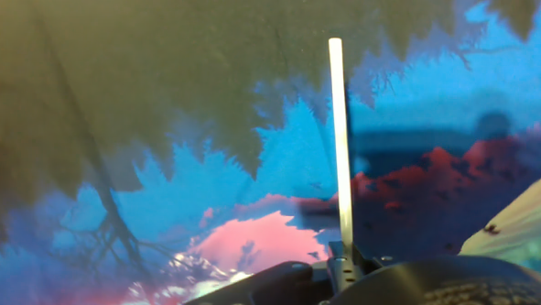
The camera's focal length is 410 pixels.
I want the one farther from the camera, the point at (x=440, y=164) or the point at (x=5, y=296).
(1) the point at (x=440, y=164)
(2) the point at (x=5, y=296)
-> 2
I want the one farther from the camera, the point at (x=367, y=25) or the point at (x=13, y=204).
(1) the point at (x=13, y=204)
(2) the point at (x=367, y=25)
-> 1
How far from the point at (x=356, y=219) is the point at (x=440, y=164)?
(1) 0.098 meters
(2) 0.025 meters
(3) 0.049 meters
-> 1
